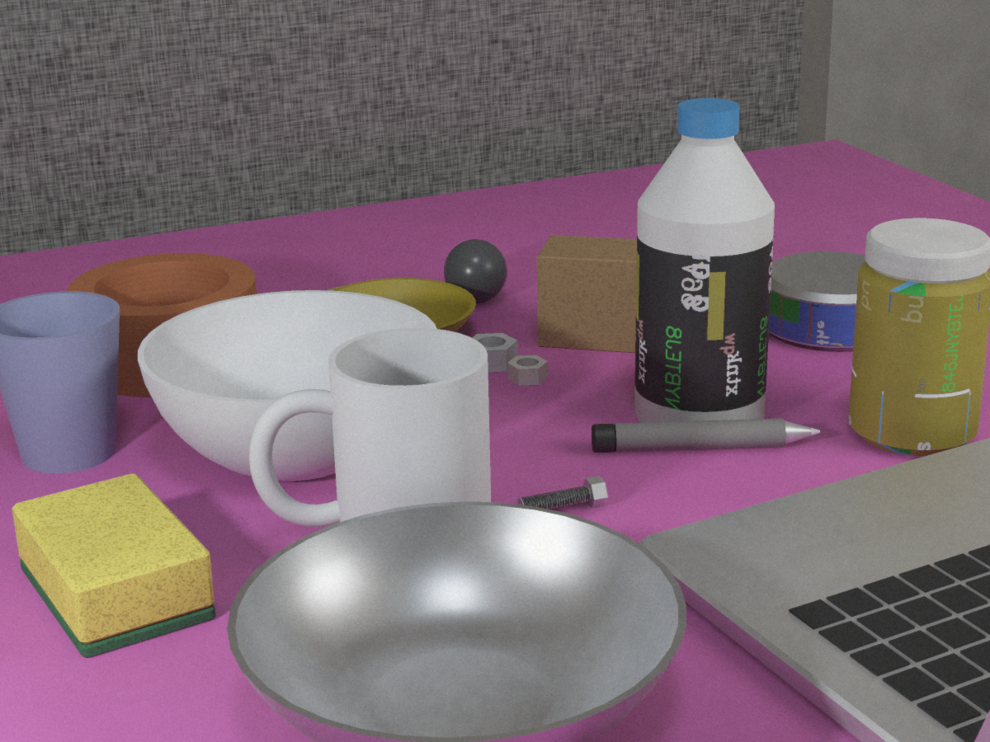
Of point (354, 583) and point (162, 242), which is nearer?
point (354, 583)

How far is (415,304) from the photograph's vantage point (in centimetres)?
100.6

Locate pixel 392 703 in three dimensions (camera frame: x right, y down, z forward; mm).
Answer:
(-39, 126, 622)

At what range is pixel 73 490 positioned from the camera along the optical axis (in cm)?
72.9

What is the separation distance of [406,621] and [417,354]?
0.130 meters

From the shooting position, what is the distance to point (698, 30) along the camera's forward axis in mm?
1374

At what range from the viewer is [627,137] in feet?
4.541

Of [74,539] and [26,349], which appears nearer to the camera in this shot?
[74,539]

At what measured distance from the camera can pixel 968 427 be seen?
81.4 centimetres

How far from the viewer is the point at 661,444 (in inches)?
32.34

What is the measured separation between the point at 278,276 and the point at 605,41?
406 mm

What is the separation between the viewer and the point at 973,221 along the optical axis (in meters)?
1.163

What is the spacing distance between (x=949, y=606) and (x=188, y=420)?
0.349m

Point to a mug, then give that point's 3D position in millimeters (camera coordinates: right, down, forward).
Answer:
[390, 426], at (-43, 23, 681)

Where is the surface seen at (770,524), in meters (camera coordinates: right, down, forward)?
(0.122, 0.068, 0.730)

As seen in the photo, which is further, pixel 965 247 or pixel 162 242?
pixel 162 242

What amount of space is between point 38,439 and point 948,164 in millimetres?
1666

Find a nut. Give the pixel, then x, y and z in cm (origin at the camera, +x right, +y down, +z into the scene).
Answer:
(527, 370), at (1.8, 0.0, 90.5)

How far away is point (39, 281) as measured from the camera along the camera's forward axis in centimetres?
108.5
